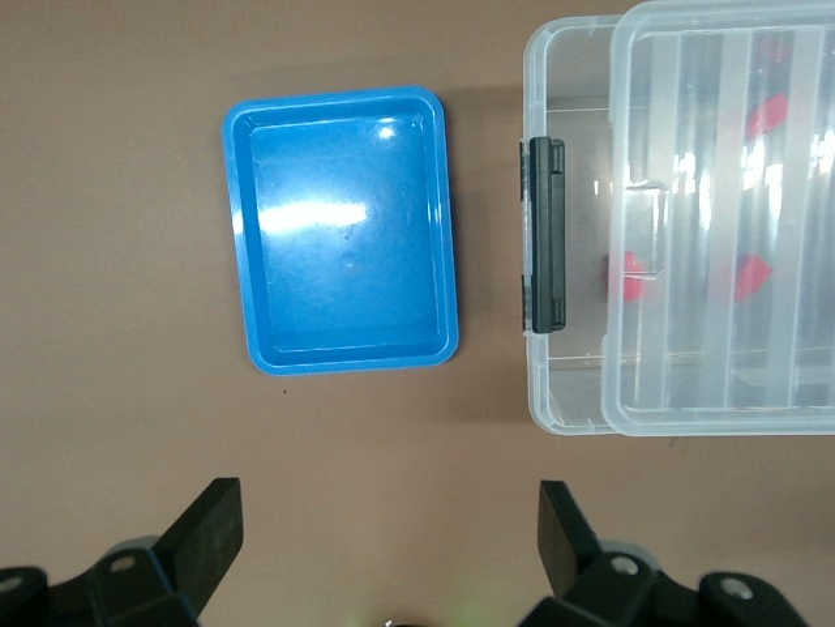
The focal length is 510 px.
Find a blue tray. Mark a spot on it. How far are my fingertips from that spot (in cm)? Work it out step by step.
Where the fingertips would meet: pixel (389, 510), depth ≈ 16.4 cm
Blue tray: pixel (341, 182), depth ≈ 62.4 cm
Forward = object depth - fingertip depth = 62.4 - 16.4 = 46.0 cm
Right of the fingertips ≈ -8.9 cm
Down from the fingertips ≈ -23.1 cm
Distance = √(forward² + right² + down²) = √(46.0² + (-8.9)² + (-23.1)²) = 52.2 cm
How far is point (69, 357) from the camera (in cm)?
66.2
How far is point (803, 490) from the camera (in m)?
0.67
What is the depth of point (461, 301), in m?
0.64
